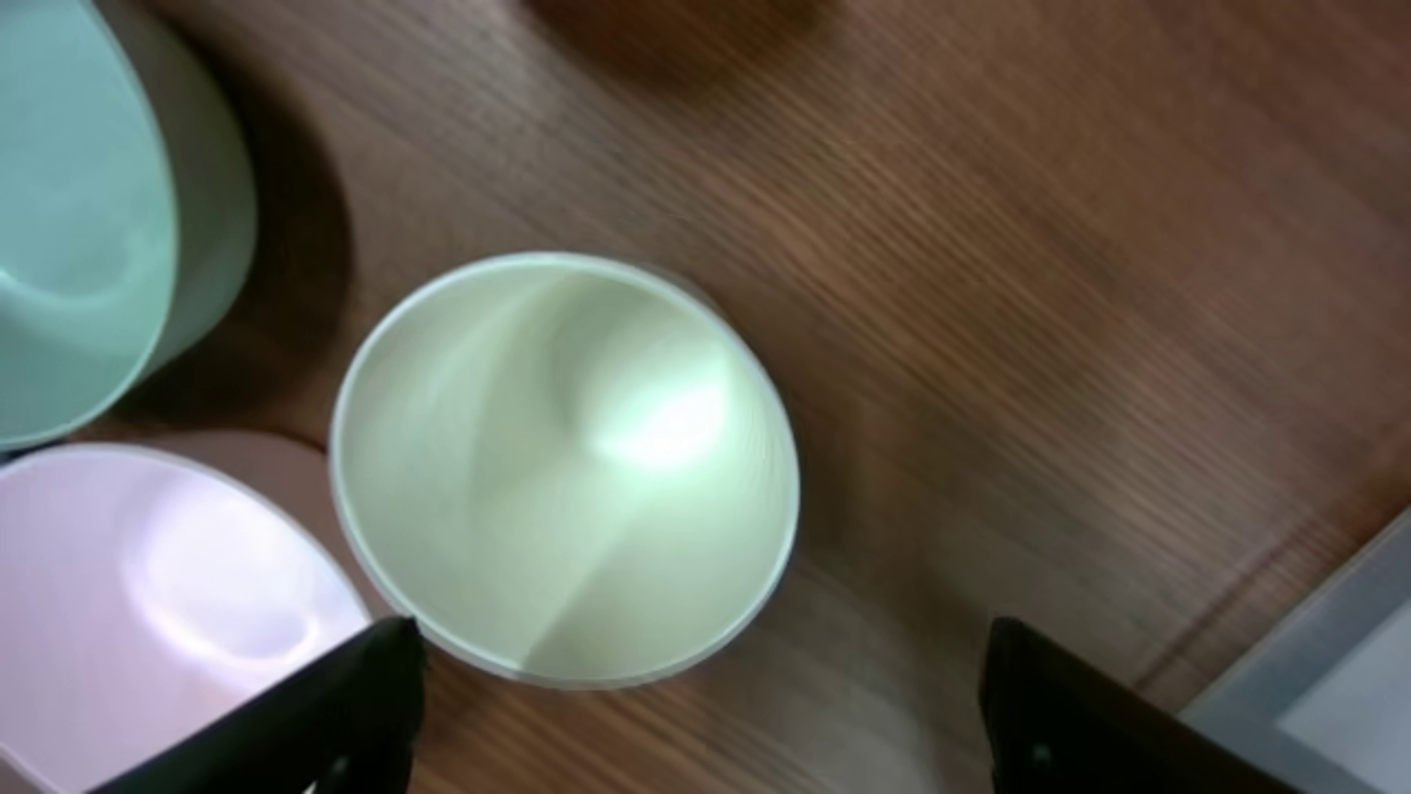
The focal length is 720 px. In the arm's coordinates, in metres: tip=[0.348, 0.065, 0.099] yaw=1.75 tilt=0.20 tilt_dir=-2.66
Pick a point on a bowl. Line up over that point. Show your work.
Bowl: pixel (565, 462)
Where the gripper would land: (726, 420)
Error right in the picture ≈ -0.044 m
Error up in the picture ≈ -0.011 m
Picture right, in the arm's axes = (cos(yaw), sin(yaw)) = (cos(1.75), sin(1.75)) = (-0.178, 0.984)
Picture up, in the arm's axes = (-sin(yaw), cos(yaw)) = (-0.984, -0.178)
Move = error right · picture right + error up · picture up = -0.044 · (-0.178, 0.984) + (-0.011) · (-0.984, -0.178) = (0.019, -0.041) m
New position = tip + move = (0.348, 0.065) + (0.019, -0.041) = (0.367, 0.024) m
Length of the move = √(0.019² + (-0.041)²) = 0.045 m
Lined up to begin with (within 0.02 m)? 0.045 ≥ 0.02, so no
